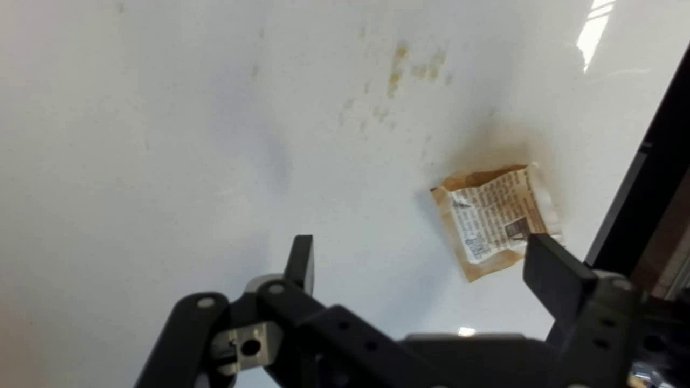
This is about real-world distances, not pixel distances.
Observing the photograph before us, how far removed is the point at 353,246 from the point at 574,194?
0.347 ft

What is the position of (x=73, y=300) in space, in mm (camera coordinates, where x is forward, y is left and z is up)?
(195, 135, -51)

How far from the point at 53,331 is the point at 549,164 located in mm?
254

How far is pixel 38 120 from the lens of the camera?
0.171 metres

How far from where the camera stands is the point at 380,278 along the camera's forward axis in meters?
0.195

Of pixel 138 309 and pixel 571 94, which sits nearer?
pixel 571 94

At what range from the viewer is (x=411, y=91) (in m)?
0.170

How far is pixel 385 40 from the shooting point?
164 millimetres

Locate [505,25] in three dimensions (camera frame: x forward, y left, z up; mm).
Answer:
(163, -65, 70)

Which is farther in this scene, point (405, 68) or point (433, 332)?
point (433, 332)

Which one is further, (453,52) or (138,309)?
(138,309)

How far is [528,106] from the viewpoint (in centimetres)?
17.2

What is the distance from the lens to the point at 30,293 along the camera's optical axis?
0.193m

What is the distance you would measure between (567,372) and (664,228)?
36.1 centimetres

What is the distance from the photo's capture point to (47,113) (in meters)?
0.170

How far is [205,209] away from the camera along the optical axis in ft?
0.601

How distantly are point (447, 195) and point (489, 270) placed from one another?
0.043m
